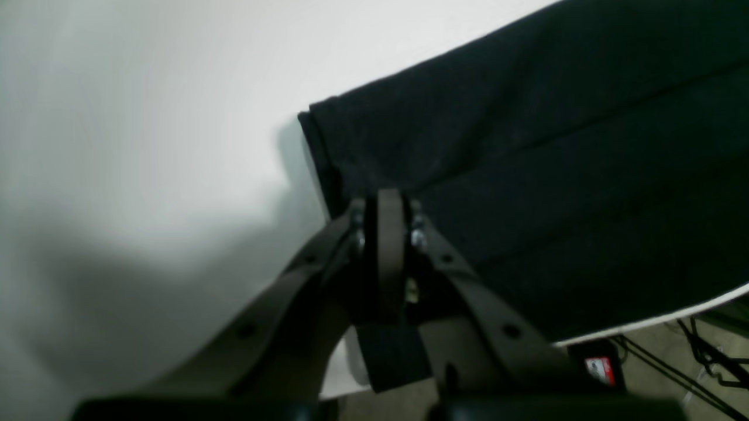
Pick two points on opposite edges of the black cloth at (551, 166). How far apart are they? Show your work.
True span ≈ 18.4 cm
Endpoints: (514, 23), (594, 331)
Span in pixels = √((594 − 514)² + (331 − 23)²) = 318 px
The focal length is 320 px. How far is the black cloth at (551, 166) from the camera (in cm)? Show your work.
Depth = focal length × true span ÷ span in pixels = 320 × 18.4 ÷ 318 = 18.5 cm
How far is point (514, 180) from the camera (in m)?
0.188
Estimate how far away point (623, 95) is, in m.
0.179
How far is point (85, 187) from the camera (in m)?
0.234
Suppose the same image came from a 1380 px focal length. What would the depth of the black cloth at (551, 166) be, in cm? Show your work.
Depth = focal length × true span ÷ span in pixels = 1380 × 18.4 ÷ 318 = 79.8 cm
